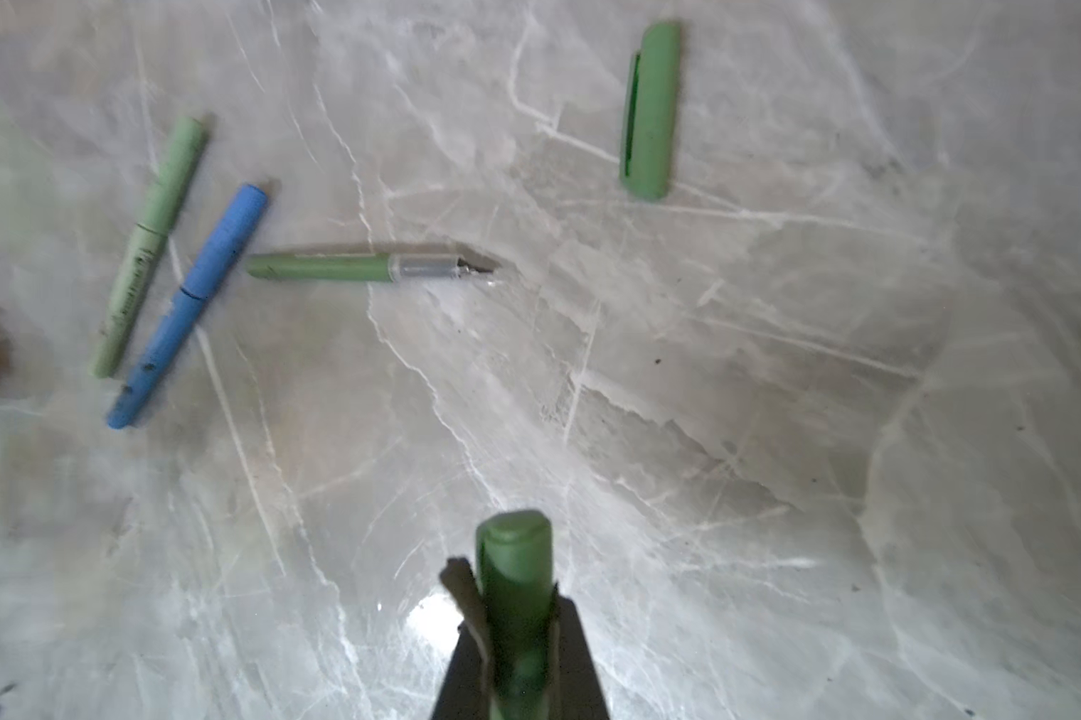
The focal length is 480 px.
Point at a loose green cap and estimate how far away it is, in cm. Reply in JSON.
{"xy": [650, 111], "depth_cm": 16.9}
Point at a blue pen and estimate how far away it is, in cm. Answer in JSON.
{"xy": [191, 305], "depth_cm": 23.5}
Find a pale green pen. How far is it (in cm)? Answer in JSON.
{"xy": [152, 244], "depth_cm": 25.1}
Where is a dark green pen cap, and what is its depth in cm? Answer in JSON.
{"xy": [513, 562], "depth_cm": 8.3}
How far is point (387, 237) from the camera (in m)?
0.21
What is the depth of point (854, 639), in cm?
14.4
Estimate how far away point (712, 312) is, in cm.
16.5
